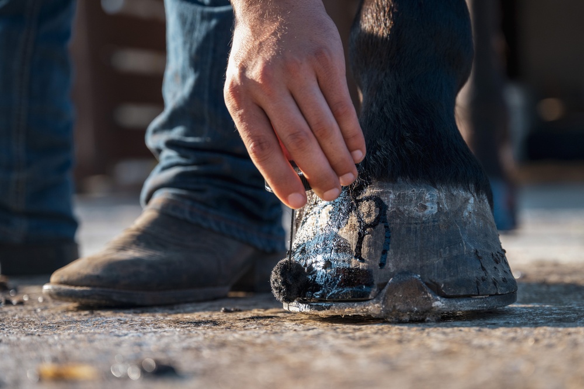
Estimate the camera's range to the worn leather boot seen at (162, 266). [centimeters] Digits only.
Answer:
105.7
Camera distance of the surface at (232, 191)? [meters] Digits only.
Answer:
1.148
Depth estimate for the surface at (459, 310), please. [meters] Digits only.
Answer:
0.853
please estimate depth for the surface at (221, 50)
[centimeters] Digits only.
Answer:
112.8
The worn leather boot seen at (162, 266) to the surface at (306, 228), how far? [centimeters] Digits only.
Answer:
21.0
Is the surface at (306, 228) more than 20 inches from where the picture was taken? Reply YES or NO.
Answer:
YES
